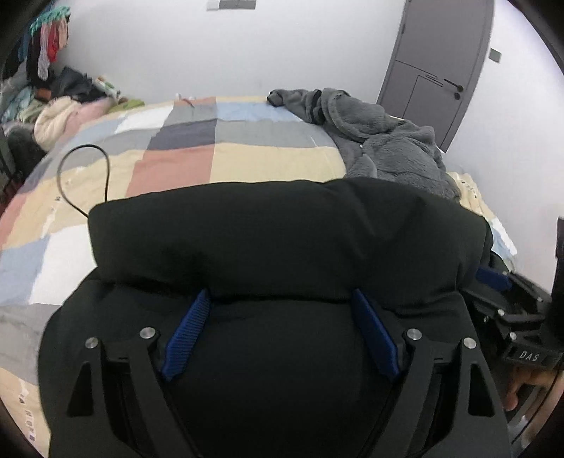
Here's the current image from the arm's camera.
what's the real distance the point at (254, 315) to the point at (428, 294)
I'd say 0.095 m.

what's the real distance the point at (125, 253) to the point at (153, 88)
I'd say 1.787 m.

what's the real distance the point at (358, 269) to the point at (217, 246)
I'd say 0.072 m.

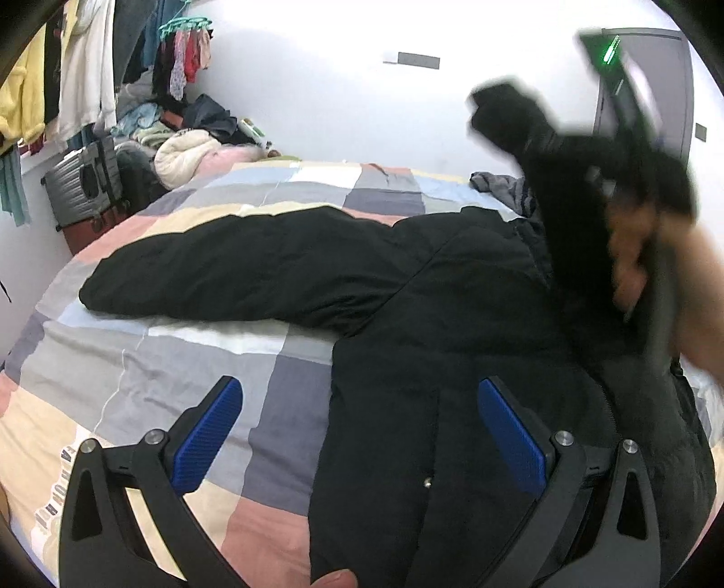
what's the real distance the point at (403, 124) to the point at (188, 162)
I'd say 1.301 m.

what's the real distance the point at (466, 502) to the point at (414, 79)
I'd say 1.867 m.

what's the real distance the point at (157, 308) to the point at (274, 112)
I'd say 1.716 m.

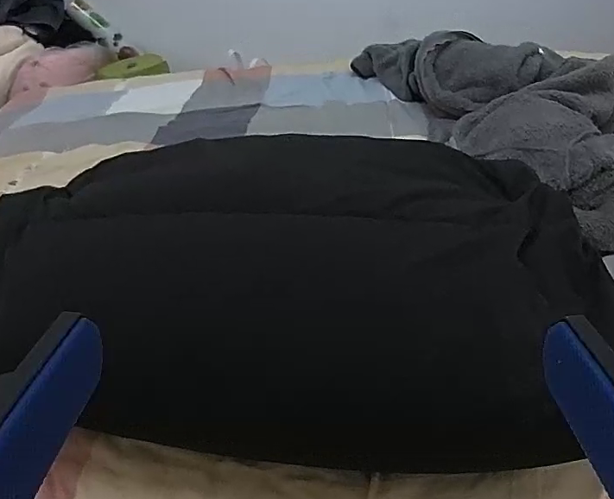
what's the real distance the point at (509, 390) to the point at (155, 262)
I'd say 0.244 m.

what's the real distance the point at (92, 416) to the point at (538, 472)
I'd say 0.340 m.

what's the real distance the point at (8, 39) to the point at (427, 167)
I'd say 1.936 m.

